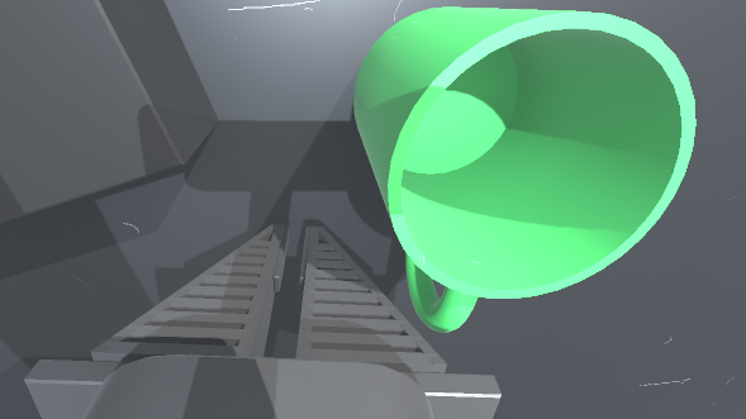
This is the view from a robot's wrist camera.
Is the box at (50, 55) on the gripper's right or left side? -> Left, I think.
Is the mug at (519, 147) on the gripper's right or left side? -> Right, I think.
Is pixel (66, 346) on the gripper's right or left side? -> Left, I think.
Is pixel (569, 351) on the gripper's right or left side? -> Right, I think.
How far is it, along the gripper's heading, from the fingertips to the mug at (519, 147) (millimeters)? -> 7 mm.
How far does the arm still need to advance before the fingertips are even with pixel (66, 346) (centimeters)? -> About 1.3 cm.
